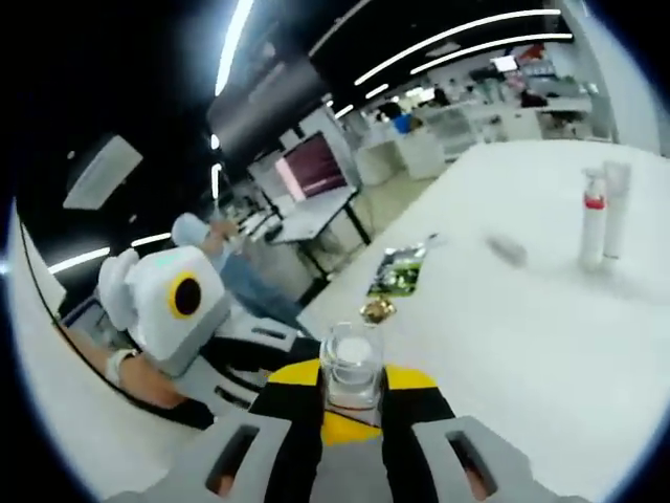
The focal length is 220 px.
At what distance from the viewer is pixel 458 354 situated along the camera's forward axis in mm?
269

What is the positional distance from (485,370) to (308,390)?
26.4cm

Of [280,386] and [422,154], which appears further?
[422,154]

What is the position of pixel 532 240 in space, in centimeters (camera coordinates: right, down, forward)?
(36.3, -4.3, 32.7)

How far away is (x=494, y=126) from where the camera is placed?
163.1 cm

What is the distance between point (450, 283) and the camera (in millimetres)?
379

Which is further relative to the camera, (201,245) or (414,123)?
(414,123)

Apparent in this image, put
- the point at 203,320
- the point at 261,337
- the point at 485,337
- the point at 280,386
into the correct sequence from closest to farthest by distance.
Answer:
1. the point at 280,386
2. the point at 203,320
3. the point at 261,337
4. the point at 485,337

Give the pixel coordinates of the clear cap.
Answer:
(353, 369)

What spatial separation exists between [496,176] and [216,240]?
1.34 meters

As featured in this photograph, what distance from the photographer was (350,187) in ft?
2.33

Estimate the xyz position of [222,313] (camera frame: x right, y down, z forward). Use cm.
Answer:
(-8.9, 3.7, 13.7)

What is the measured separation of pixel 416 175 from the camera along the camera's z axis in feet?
9.21

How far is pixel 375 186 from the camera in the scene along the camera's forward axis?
3.58 meters

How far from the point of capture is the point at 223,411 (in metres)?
0.09

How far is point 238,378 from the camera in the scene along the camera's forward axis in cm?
13.3

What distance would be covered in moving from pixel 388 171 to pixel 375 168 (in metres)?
0.24

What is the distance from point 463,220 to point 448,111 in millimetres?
1582
